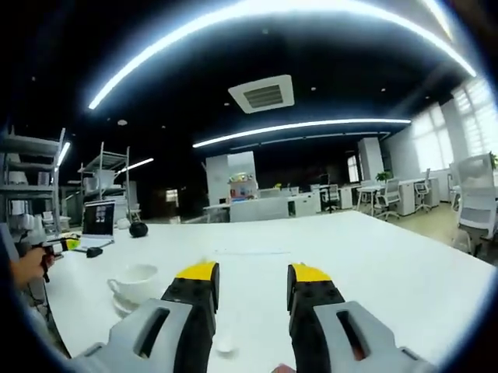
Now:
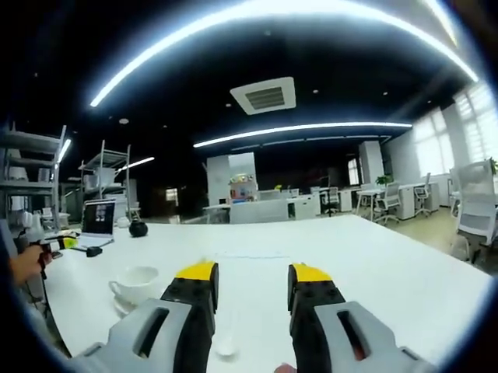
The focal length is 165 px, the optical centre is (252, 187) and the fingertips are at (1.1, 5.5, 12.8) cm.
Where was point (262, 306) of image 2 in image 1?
[262, 303]
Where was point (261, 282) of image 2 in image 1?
[262, 279]
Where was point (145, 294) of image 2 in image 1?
[144, 292]
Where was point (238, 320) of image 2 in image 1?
[237, 318]
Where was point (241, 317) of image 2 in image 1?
[241, 314]
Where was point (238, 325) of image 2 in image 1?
[237, 323]
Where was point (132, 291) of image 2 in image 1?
[130, 288]
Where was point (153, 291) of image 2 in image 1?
[153, 289]
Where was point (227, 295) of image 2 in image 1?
[227, 294]
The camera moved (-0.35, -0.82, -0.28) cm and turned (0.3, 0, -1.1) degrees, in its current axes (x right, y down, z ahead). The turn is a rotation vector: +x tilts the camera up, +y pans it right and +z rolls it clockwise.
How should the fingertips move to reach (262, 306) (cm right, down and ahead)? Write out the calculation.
Same point in image 1: (262, 303)
Lens distortion: too large to triangulate
Depth by eye ~ 24.5 cm
Right of the camera ~ 1.8 cm
Down from the camera ~ 22.0 cm
Offset = (right, down, depth) - fingertips = (1.8, 22.0, 24.5) - (1.1, 5.5, 12.8) = (0.7, 16.5, 11.7) cm
If I closed now, would that point be between the fingertips? no
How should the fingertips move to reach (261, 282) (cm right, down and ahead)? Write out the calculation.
Same point in image 1: (262, 279)
Lens distortion: too large to triangulate
Depth by eye ~ 33.9 cm
Right of the camera ~ 2.1 cm
Down from the camera ~ 22.3 cm
Offset = (right, down, depth) - fingertips = (2.1, 22.3, 33.9) - (1.1, 5.5, 12.8) = (1.0, 16.8, 21.1) cm
If I closed now, would that point be between the fingertips? no
